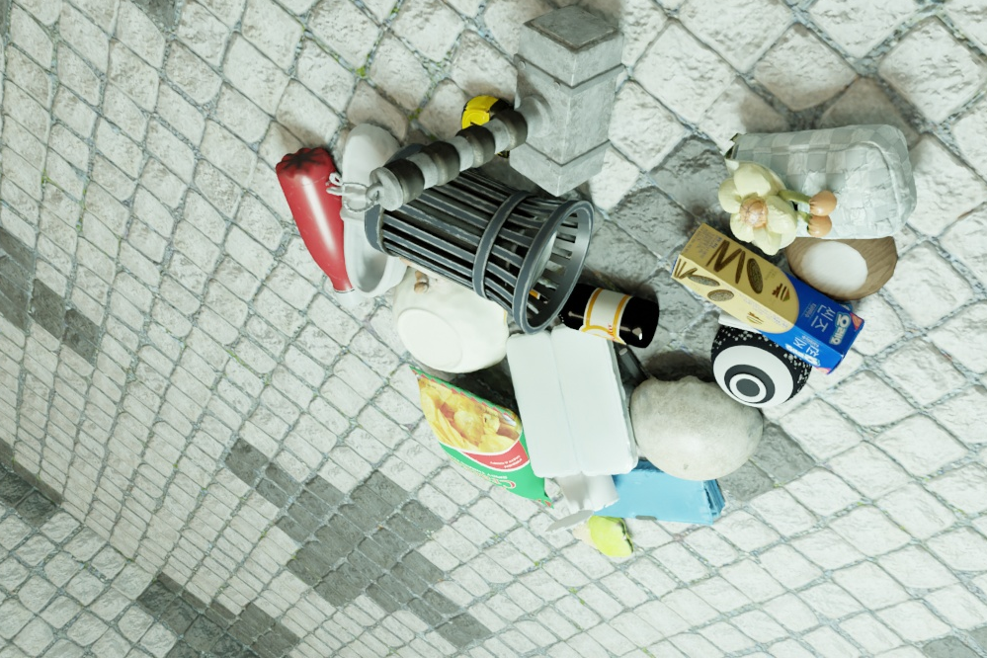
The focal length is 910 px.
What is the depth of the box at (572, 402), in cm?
121.5
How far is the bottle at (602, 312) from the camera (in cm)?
113.3
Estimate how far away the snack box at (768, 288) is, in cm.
98.2
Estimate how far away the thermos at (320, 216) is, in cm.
124.5
